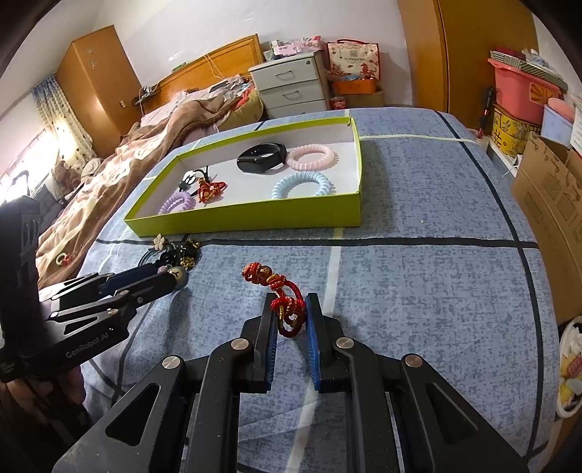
Prompt: How far off is the point at column 331, row 95 from the point at column 243, row 154 in mm? Digits only.
Response: 1337

Prompt: How far off is the point at column 170, row 77 from the point at column 283, row 175 in mm? Digits only.
Response: 2182

Prompt: How far off is the point at column 456, row 138 from the point at column 380, row 294 in mm? Digits only.
Response: 245

Prompt: How far off is the point at column 456, row 138 from whoever took this picture in mm? Digits only.
Response: 205

Prompt: Quick one: depth of the point at column 380, row 294 in mm? Digits only.
Response: 127

